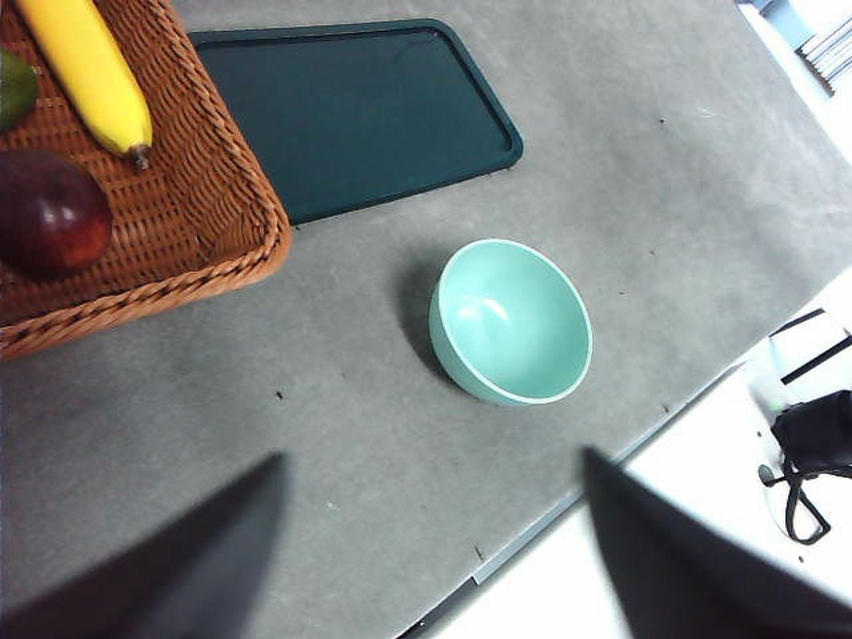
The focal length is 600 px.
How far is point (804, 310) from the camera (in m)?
0.689
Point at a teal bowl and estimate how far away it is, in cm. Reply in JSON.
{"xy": [510, 329], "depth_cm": 46.6}
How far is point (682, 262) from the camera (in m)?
0.603
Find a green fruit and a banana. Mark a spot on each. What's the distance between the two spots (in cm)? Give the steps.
Green fruit: pixel (19, 85), depth ≈ 31.9 cm
Banana: pixel (69, 29), depth ≈ 34.4 cm
Difference across the image ≈ 4.3 cm
Depth difference = 34.4 − 31.9 = 2.5 cm
Distance = √(difference across the image² + depth difference²) = √(4.3² + 2.5²) = 5.0 cm
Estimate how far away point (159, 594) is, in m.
0.076
